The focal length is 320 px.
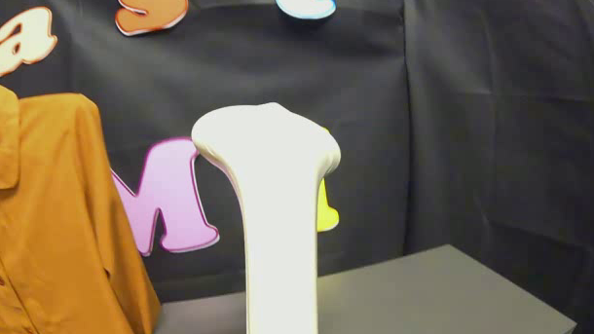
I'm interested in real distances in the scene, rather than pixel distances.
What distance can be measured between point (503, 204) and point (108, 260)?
2.734ft

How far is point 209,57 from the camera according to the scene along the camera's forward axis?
2.349 ft

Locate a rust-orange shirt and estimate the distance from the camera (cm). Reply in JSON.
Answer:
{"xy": [29, 264], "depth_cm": 27.1}

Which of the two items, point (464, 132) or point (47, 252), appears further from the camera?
point (464, 132)

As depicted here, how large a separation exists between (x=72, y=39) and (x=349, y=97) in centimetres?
75.7

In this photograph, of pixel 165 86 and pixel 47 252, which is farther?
pixel 165 86

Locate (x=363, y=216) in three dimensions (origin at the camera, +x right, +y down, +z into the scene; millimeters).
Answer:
(188, 156, 872)

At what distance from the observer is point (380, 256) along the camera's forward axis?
909mm

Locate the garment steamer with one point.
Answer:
(278, 264)

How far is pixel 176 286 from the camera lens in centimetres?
76.4

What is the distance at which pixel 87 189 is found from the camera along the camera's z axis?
0.307 metres

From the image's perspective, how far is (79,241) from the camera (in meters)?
0.291

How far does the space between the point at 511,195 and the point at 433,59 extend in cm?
46.3

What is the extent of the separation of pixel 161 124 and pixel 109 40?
30.4cm

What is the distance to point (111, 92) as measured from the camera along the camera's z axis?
663mm

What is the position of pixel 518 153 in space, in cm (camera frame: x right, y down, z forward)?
(53.1, -6.3, 63.7)

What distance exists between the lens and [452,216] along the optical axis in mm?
822

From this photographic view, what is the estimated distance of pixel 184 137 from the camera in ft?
2.374
